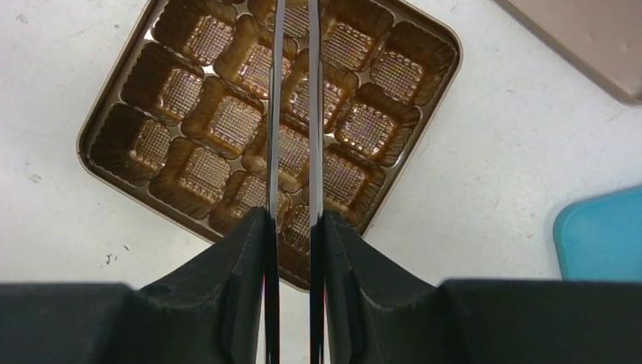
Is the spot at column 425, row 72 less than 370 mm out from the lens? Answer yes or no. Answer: yes
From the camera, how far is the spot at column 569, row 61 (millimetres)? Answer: around 292 mm
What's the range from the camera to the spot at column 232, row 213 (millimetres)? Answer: around 278 mm
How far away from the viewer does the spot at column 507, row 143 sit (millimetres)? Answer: around 296 mm
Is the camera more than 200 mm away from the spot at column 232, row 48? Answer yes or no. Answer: yes
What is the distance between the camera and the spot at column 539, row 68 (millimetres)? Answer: around 292 mm
